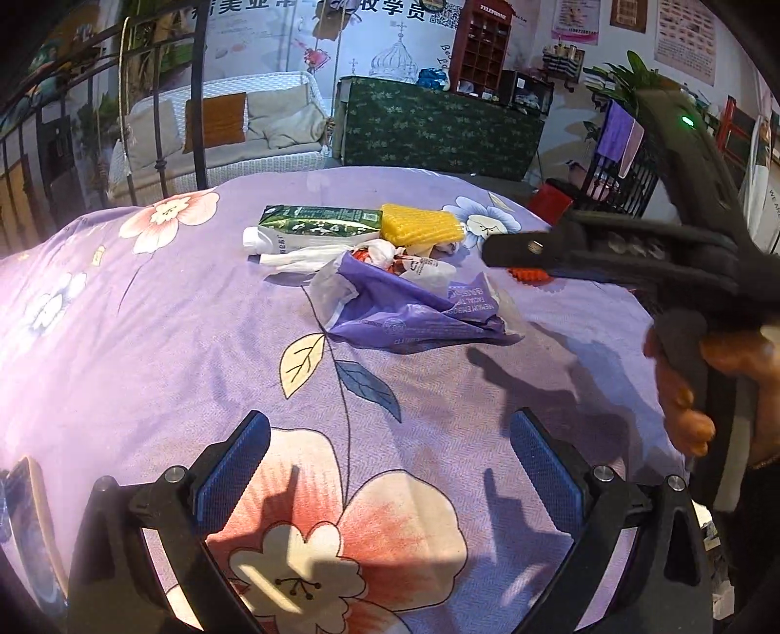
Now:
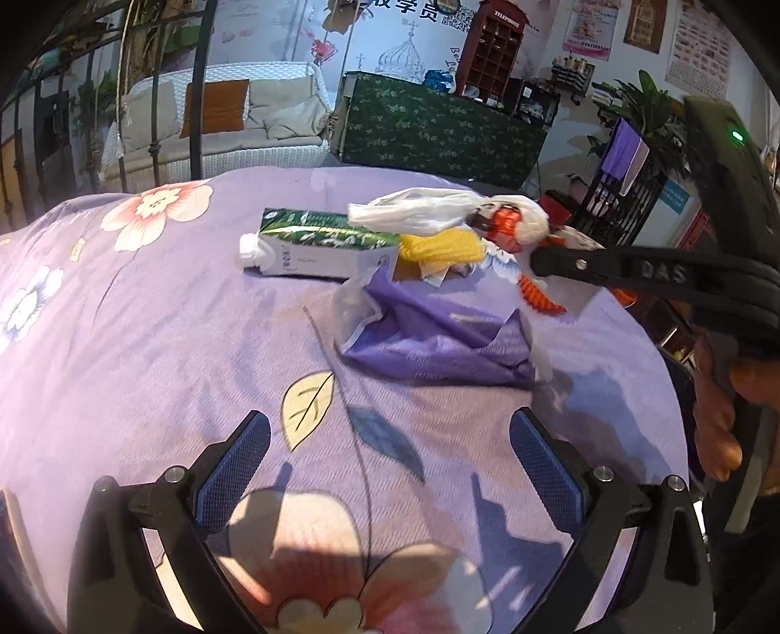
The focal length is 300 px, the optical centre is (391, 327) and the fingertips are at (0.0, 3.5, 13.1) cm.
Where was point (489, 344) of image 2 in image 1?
[455, 304]
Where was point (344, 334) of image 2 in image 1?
[326, 313]
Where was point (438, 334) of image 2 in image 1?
[409, 302]
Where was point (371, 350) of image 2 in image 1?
[351, 324]
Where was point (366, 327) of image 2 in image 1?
[345, 305]
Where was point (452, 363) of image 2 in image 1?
[424, 325]
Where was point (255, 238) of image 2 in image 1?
[255, 230]
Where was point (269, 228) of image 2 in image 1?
[267, 221]
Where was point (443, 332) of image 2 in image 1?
[414, 300]
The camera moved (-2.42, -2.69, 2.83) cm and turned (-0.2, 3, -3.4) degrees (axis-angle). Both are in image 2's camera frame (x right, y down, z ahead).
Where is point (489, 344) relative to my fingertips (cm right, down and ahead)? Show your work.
Same point in image 1: (455, 304)
Lens distortion: small
Corrected for the turn = (455, 304) rotated by (0.2, -3, 3.4) degrees = (440, 307)
Disparity in x = 440 − 489 = -49 px
Pixels from centre = 440 − 391 = 49 px
Depth = (focal length × move right − pixels from centre × move ahead) / disparity = (300 × (-2.42) − 49 × 2.83) / (-49) = (-726 − 138.67) / (-49) = -864.67 / (-49) = 17.6 cm
Right of the camera ≈ 6.0 cm
Down from the camera ≈ 1.0 cm
From the fingertips = (right, down, depth) − fingertips = (6.0, 1.0, 17.6) − (0.0, 3.5, 13.1) = (6.0, -2.5, 4.5) cm
Between the fingers? no
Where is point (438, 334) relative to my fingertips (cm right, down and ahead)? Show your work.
Same point in image 1: (409, 302)
Lens distortion: small
Corrected for the turn = (409, 302) rotated by (0.2, -3, 3.4) degrees = (395, 302)
Disparity in x = 395 − 438 = -43 px
Pixels from centre = 395 − 391 = 4 px
Depth = (focal length × move right − pixels from centre × move ahead) / disparity = (300 × (-2.42) − 4 × 2.83) / (-43) = (-726 − 11.32) / (-43) = -737.32 / (-43) = 17.1 cm
Right of the camera = (x − centre x) × depth / focal length = (438 − 391) × 17.1 / 300 = 2.7 cm
Down from the camera = (y − centre y) × depth / focal length = (334 − 327) × 17.1 / 300 = 0.4 cm
From the fingertips = (right, down, depth) − fingertips = (2.7, 0.4, 17.1) − (0.0, 3.5, 13.1) = (2.7, -3.1, 4.0) cm
Between the fingers? no
